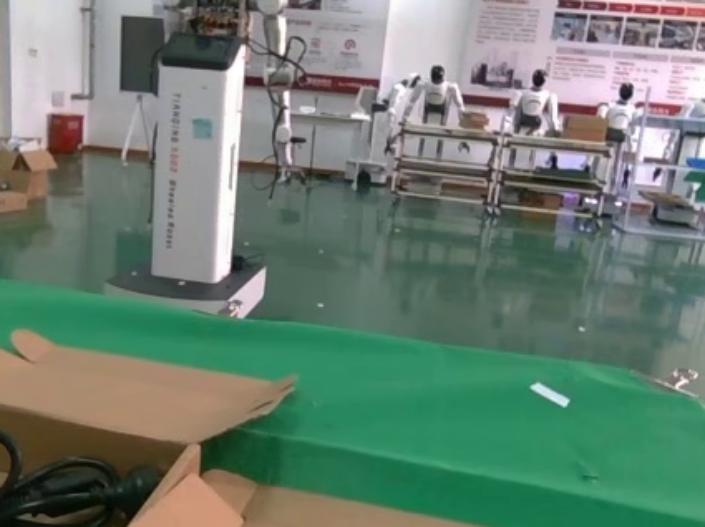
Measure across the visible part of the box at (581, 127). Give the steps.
True size ~ 34.5 cm
Opposite edges: (565, 126), (606, 130)
Size in pixels = sqrt((606 - 565)**2 + (130 - 126)**2) = 41 px
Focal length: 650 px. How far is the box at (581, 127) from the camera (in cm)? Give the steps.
Depth = focal length * true size / size in pixels = 650 * 34.5 / 41 = 547.0 cm
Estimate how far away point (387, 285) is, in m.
3.711
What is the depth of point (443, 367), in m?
0.715
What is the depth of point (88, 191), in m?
5.545
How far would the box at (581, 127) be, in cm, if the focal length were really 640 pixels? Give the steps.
Depth = focal length * true size / size in pixels = 640 * 34.5 / 41 = 538.5 cm
